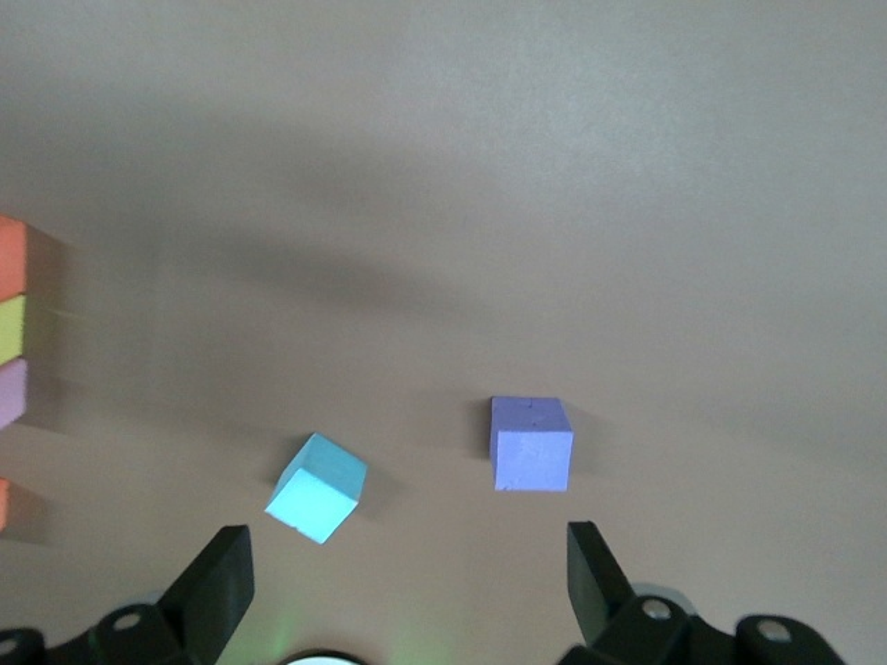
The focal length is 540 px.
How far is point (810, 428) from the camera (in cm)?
49.8
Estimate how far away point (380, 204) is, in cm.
43.1
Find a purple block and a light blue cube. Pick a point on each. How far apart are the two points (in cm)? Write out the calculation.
Purple block: pixel (531, 432), depth ~ 44.0 cm
Light blue cube: pixel (319, 491), depth ~ 46.4 cm
Difference in the image plane ~ 18.8 cm
Depth difference = 46.4 - 44.0 = 2.4 cm
Total distance = sqrt(difference in the image plane**2 + depth difference**2) = sqrt(18.8**2 + 2.4**2) = 19.0 cm
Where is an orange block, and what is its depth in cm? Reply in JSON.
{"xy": [14, 287], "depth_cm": 44.8}
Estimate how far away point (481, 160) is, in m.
0.417
